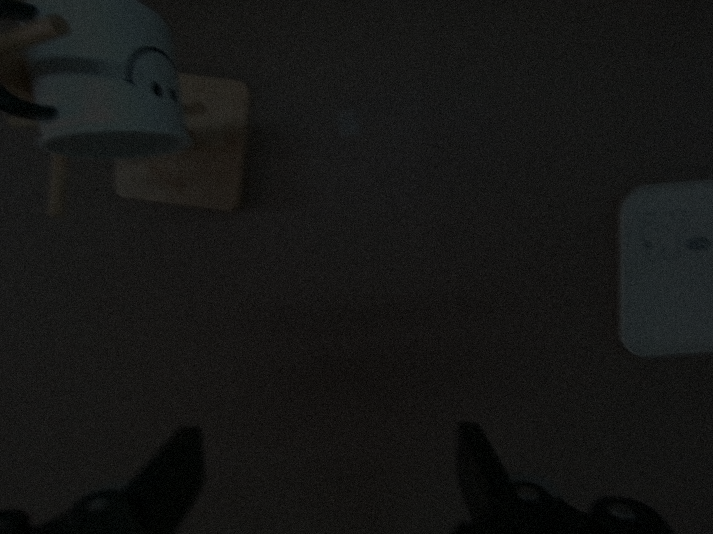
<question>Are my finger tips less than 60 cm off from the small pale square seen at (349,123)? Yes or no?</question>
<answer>Yes</answer>
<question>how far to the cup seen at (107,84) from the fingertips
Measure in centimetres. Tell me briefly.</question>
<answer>25.0 cm, roughly.</answer>
